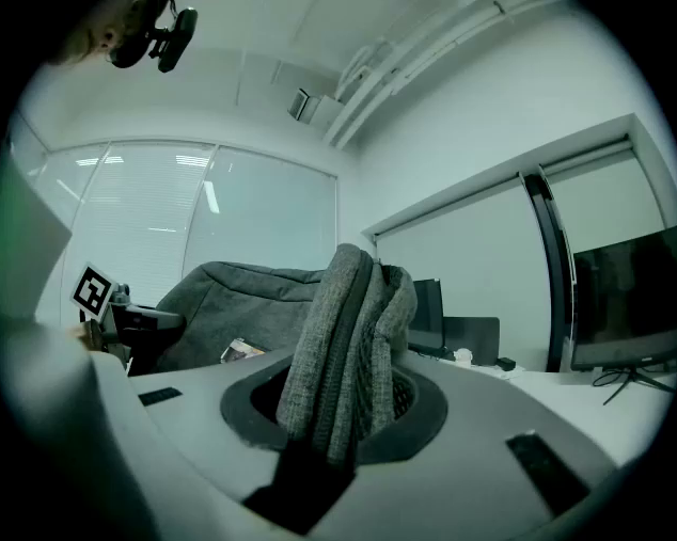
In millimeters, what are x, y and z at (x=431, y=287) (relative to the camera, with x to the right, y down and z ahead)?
(430, 80, 682)

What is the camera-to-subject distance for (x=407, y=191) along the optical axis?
1044mm

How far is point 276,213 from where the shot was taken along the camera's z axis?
1159 millimetres

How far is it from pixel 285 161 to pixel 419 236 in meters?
1.28

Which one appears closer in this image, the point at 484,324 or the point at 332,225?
the point at 484,324

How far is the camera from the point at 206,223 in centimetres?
90.5

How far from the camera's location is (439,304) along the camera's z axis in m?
0.66

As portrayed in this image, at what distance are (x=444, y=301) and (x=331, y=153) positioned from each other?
1.70 meters

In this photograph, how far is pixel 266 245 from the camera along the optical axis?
1104 mm

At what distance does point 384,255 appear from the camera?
1.42 meters

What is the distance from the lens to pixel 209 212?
3.009 ft

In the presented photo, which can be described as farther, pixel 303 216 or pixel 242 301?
pixel 303 216

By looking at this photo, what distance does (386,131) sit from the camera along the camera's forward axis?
123.3 centimetres

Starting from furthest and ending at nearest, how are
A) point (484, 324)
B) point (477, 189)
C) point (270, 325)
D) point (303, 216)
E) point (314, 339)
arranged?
point (303, 216) → point (477, 189) → point (484, 324) → point (270, 325) → point (314, 339)

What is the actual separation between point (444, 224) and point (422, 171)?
1.310 feet

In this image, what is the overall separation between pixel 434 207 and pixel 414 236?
25.6 centimetres

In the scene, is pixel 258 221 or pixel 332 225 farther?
pixel 332 225

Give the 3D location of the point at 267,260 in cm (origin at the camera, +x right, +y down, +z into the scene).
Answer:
(-50.8, -6.8, 109.9)

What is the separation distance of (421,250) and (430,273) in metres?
0.19

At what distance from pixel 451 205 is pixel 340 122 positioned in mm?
1248

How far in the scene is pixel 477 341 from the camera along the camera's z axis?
1.808 ft

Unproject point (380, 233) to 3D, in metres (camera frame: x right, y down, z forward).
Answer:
(0.397, -0.352, 1.468)

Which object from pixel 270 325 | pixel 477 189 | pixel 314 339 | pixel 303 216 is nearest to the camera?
pixel 314 339
